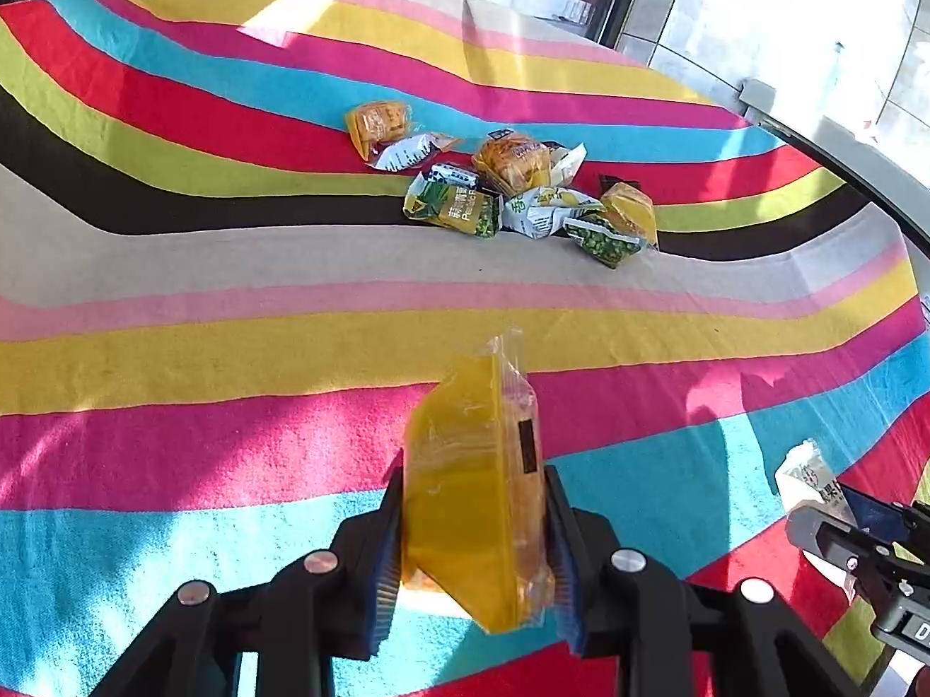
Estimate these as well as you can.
Suppose the white packet seen at (x=807, y=481) gets towed away from the yellow cake packet seen at (x=476, y=495). Which side of the white packet seen at (x=807, y=481) is at the front, right or left?
right
If the yellow cake packet seen at (x=476, y=495) were slid straight toward the white packet seen at (x=807, y=481), would it move right or left across the image?
right
If a function returns true when its first argument is farther from the camera, does `check(the white packet seen at (x=807, y=481), the yellow cake packet seen at (x=476, y=495))` return true?
yes
If a point cloud filter discards everything nearer than a cutoff distance, which of the white packet seen at (x=807, y=481) or the yellow cake packet seen at (x=476, y=495) could survive while the other is cut?
the white packet
